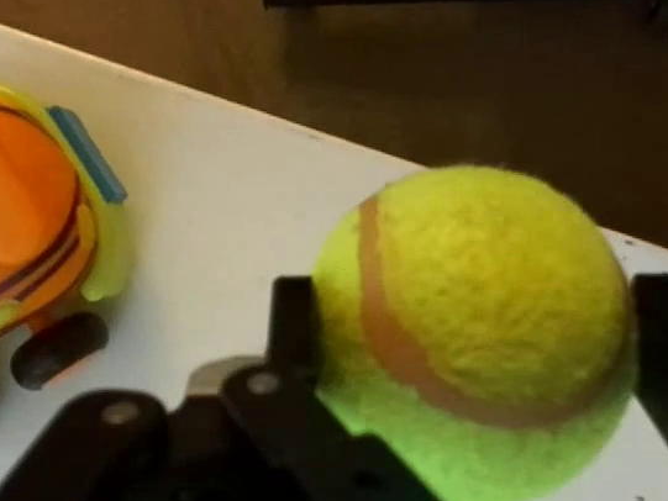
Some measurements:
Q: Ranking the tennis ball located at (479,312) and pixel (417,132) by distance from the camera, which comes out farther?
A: pixel (417,132)
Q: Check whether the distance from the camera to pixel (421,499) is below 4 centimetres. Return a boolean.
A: false
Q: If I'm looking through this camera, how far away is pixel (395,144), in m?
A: 1.362 metres
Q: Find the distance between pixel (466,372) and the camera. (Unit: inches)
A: 5.7 inches
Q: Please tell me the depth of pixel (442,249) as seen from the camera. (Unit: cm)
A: 15.2 centimetres
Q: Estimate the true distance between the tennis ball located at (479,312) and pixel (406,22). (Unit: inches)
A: 49.6 inches
